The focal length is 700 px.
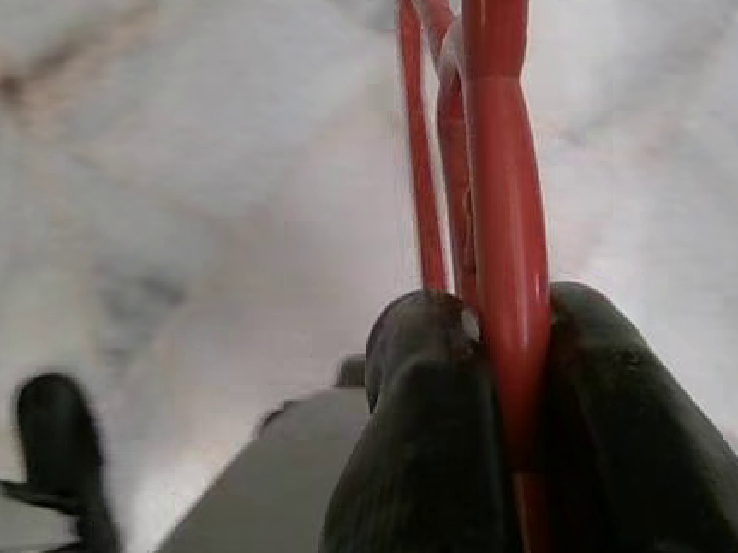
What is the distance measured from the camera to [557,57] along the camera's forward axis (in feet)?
2.074

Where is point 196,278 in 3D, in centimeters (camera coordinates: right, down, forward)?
(-15.8, 0.1, 64.5)

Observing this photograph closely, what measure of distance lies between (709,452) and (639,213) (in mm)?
612

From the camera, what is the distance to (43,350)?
0.652 m

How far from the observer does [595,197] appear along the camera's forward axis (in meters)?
0.627

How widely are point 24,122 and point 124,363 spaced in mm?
244

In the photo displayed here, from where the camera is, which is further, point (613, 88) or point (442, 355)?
point (613, 88)

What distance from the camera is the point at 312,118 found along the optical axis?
0.643 metres

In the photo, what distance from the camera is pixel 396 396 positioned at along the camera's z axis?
0.068m

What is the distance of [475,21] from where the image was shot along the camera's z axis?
8.3 cm

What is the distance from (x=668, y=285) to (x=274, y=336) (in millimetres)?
365

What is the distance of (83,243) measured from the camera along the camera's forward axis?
0.652 m

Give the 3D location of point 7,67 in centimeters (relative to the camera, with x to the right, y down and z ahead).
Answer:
(-33.7, -19.5, 66.1)

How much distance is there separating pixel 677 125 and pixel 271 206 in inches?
14.96

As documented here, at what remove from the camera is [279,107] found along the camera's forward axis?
2.115 feet

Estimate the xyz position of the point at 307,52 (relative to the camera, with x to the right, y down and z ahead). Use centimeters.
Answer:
(-5.6, -20.7, 64.5)

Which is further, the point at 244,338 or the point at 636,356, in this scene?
the point at 244,338

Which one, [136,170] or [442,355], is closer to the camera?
[442,355]

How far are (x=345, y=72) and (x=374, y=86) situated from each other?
0.098ft

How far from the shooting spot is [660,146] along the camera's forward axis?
24.65 inches

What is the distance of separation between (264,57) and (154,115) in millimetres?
115
